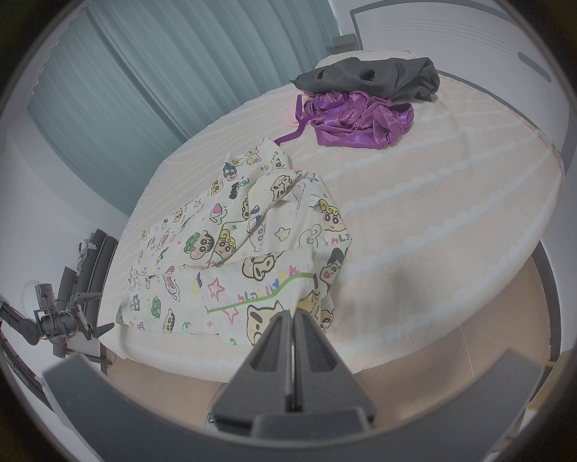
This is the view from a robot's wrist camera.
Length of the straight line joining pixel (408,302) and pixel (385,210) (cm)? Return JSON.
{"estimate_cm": 11}
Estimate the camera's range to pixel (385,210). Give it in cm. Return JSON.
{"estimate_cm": 18}
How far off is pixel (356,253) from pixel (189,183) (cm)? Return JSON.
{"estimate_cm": 54}
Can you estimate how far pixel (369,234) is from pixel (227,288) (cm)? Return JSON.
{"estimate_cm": 17}
